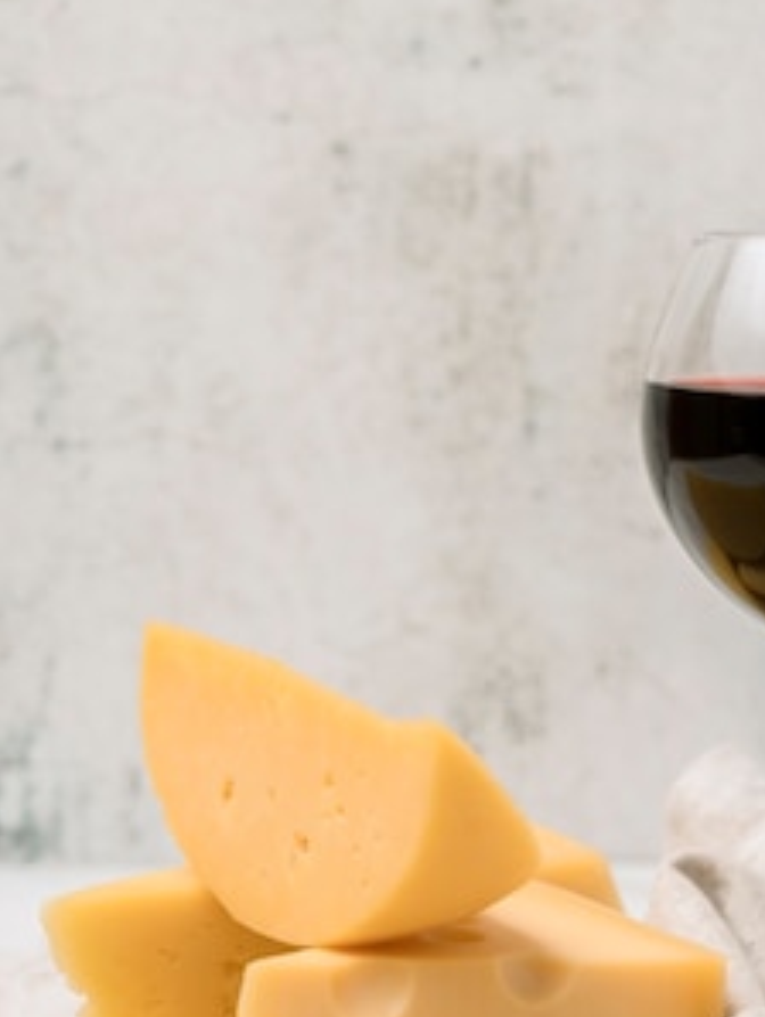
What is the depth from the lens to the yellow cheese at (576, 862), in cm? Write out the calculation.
Edge pixels: (532, 828), (621, 907)
Physical span across the line of sight ≈ 4.2 cm
Apparent span = √((621 − 532)² + (907 − 828)²) = 119 px
Focal length ≈ 2710 px
Depth = focal length × physical span / apparent span = 2710 × 4.2 / 119 = 95.6 cm
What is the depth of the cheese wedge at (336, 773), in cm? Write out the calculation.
Edge pixels: (142, 721), (535, 872)
Physical span across the line of sight ≈ 13.3 cm
Apparent span = √((535 − 142)² + (872 − 721)²) = 421 px
Depth = focal length × physical span / apparent span = 2710 × 13.3 / 421 = 85.6 cm
